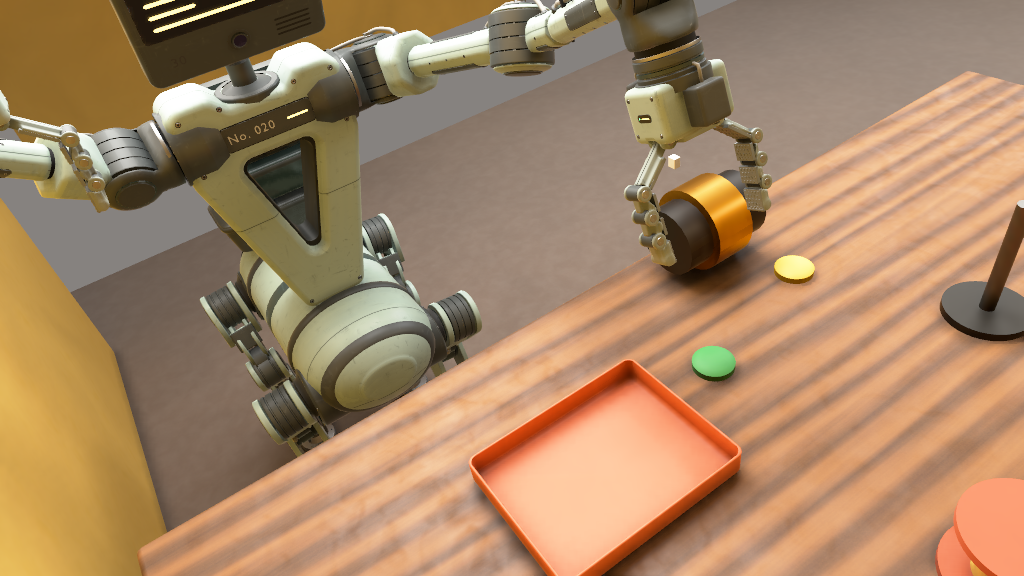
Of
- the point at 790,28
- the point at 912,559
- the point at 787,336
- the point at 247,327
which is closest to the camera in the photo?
the point at 912,559

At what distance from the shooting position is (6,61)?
2.989m

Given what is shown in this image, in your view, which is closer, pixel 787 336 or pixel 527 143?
pixel 787 336

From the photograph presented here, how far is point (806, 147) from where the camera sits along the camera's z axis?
2568 mm

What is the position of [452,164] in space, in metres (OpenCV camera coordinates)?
(-0.242, -0.503, 2.861)

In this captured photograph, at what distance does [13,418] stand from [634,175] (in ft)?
6.646

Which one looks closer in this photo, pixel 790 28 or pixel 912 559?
pixel 912 559

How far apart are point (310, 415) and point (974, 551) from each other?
1017mm

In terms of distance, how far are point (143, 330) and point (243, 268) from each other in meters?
1.060

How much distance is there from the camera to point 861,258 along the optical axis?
2.965 ft

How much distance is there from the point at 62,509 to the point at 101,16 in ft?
8.934

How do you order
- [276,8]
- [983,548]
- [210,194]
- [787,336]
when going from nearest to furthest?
[983,548] → [787,336] → [276,8] → [210,194]

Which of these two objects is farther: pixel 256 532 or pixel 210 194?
pixel 210 194

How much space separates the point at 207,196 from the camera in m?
1.086

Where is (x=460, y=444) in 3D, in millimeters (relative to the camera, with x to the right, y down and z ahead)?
(-57, 172, 773)

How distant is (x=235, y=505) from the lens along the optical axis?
2.481 feet

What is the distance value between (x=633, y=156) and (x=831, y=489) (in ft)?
7.068

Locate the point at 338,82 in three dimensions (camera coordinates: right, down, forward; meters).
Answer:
(-0.273, -0.323, 1.106)

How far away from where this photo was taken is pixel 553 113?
3.068 meters

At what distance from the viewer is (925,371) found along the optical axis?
755 mm

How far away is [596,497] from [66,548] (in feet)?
2.873

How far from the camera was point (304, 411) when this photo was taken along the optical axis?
49.20 inches

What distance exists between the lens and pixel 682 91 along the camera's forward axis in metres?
0.617
